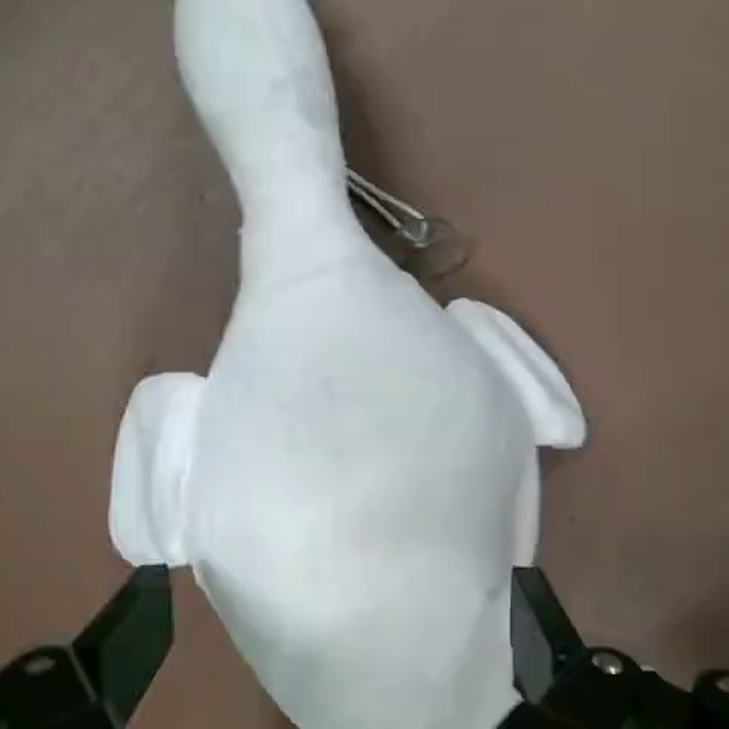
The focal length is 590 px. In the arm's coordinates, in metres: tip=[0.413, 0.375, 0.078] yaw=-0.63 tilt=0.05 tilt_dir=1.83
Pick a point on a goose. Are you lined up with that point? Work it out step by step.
Goose: at (331, 486)
Going straight down, the gripper lands at: (344, 573)
Offset right in the image ≈ -0.003 m
Offset up in the image ≈ 0.024 m
Image right, in the arm's axes = (cos(yaw), sin(yaw)) = (cos(-0.63), sin(-0.63)) = (0.808, -0.589)
Image up, in the arm's axes = (-sin(yaw), cos(yaw)) = (0.589, 0.808)
Move = offset right × image right + offset up × image up = -0.003 × (0.808, -0.589) + 0.024 × (0.589, 0.808) = (0.012, 0.021) m
New position = tip + move = (0.413, 0.375) + (0.012, 0.021) = (0.425, 0.396) m
Length of the move = √(0.012² + 0.021²) = 0.024 m
Lined up (within 0.02 m)? 0.024 ≥ 0.02, so no
